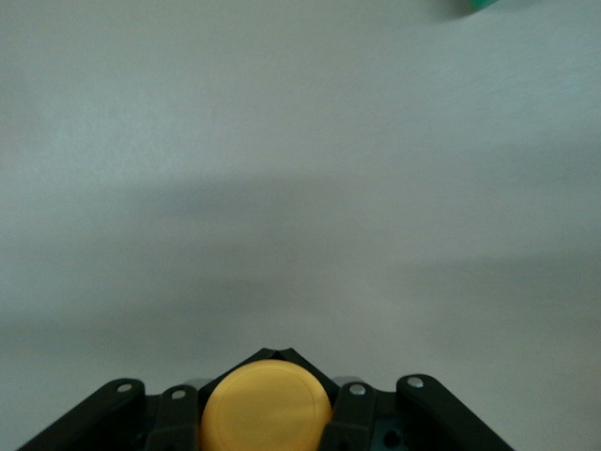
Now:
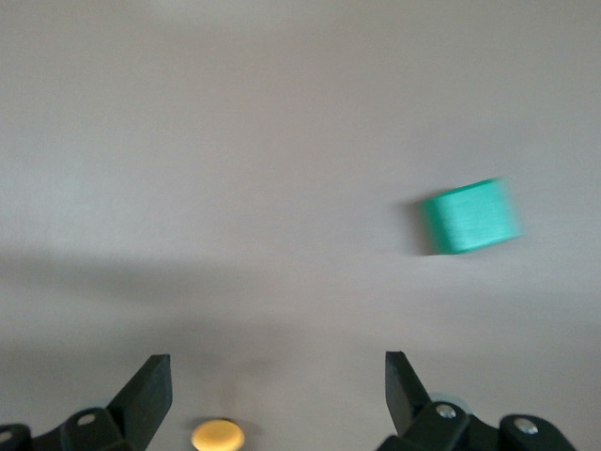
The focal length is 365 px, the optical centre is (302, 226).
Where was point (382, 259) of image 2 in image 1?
[401, 35]
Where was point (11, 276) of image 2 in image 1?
[12, 149]
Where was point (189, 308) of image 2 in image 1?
[188, 145]
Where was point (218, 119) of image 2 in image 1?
out of view
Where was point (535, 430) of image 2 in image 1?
on the gripper
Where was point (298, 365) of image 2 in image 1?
[318, 186]
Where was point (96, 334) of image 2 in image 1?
[107, 192]
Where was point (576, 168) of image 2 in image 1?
out of view
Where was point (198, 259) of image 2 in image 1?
[183, 87]
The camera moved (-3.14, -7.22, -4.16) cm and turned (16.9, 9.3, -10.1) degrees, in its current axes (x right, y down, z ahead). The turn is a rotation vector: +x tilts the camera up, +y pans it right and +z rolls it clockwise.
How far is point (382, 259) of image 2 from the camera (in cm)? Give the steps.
In image 1: (401, 35)
Lens distortion: small
With the camera's turn undone = (401, 35) rotated by (-16.9, -9.3, 10.1) degrees = (352, 173)
Disparity in y = 173 - 259 = -86 px
Pixels from centre = 173 - 226 = -53 px
Depth = (focal length * move down - pixels from centre * move ahead) / disparity = (365 * (-7.22) - (-53) * (-4.16)) / (-86) = (-2635.3 - 220.48) / (-86) = -2855.78 / (-86) = 33.2 cm
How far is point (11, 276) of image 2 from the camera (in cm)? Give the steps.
In image 1: (12, 149)
Lens distortion: small
With the camera's turn undone = (12, 149) rotated by (-16.9, -9.3, 10.1) degrees = (-72, 193)
Disparity in x = -72 - 11 = -83 px
Pixels from centre = -72 - 302 = -374 px
Depth = (focal length * move right - pixels from centre * move ahead) / disparity = (365 * (-3.14) - (-374) * (-4.16)) / (-83) = (-1146.1 - 1555.84) / (-83) = -2701.94 / (-83) = 32.6 cm
